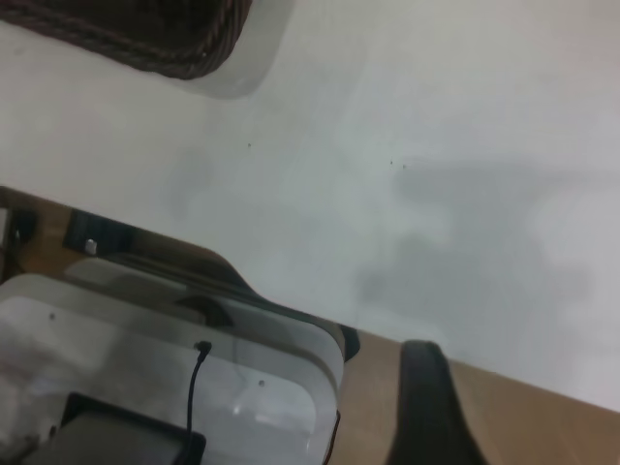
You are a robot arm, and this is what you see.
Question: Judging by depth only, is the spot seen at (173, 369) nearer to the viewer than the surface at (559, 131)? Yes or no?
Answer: No.

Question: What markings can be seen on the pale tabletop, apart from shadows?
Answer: It has a few tiny dark specks scattered on it.

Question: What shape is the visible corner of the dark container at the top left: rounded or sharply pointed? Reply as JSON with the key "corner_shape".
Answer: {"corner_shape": "rounded"}

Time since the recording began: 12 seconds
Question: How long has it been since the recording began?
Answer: 12 seconds

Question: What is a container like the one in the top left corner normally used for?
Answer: Holding or storing small items

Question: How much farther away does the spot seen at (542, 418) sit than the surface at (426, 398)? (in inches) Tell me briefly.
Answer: Roughly 47.1 inches farther from the camera.

